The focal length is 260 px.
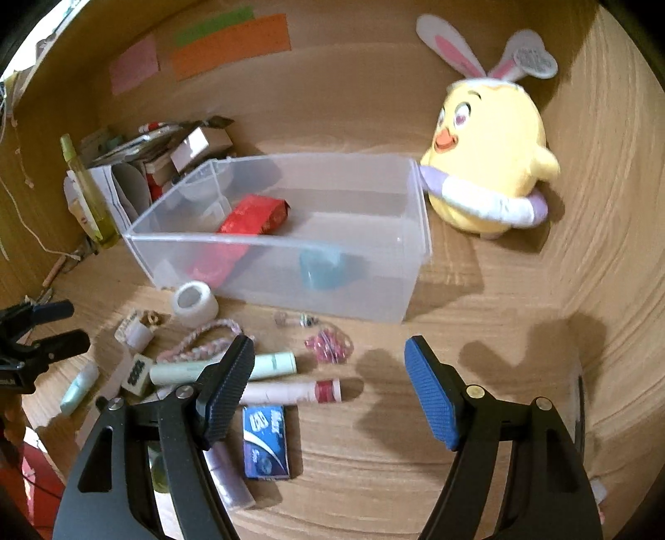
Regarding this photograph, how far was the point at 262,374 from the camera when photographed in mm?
158

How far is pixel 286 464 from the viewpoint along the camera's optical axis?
0.390ft

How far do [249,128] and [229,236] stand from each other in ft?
0.915

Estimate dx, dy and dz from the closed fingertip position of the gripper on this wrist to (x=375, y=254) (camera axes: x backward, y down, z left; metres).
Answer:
(-0.014, -0.048, -0.026)

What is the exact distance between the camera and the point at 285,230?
0.290 meters

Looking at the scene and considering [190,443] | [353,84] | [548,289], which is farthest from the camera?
[353,84]

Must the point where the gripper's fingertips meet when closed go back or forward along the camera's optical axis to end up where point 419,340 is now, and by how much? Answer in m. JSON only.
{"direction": "back", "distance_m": 0.023}

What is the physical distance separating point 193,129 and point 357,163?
251mm

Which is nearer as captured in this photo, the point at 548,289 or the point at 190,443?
the point at 190,443

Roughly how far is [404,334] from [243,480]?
0.506ft

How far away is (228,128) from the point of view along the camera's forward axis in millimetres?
344

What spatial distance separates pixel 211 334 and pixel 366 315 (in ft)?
0.423

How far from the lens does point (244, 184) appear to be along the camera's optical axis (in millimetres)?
307

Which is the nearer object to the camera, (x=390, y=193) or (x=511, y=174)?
(x=511, y=174)

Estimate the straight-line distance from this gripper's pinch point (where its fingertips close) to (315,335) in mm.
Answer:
64

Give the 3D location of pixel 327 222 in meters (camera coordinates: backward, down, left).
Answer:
(-0.295, -0.062, 0.000)

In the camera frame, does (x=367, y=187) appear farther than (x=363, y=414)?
Yes

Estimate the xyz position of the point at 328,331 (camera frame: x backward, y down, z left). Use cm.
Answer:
(-19.4, 4.3, 0.0)

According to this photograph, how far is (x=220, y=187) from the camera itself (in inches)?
12.42

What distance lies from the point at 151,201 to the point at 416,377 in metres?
0.423

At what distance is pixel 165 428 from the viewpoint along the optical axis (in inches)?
2.05

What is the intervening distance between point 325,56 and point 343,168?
6.96 inches

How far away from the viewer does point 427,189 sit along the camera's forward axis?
0.222 meters

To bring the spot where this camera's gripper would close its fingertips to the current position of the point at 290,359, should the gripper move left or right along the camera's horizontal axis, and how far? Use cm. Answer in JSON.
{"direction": "left", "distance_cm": 2.6}

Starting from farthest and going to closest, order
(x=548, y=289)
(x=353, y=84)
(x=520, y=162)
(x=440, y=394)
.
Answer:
(x=353, y=84) → (x=548, y=289) → (x=520, y=162) → (x=440, y=394)

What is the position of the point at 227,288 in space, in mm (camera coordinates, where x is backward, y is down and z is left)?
(-211, 11, 86)

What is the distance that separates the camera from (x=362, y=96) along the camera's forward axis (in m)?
0.286
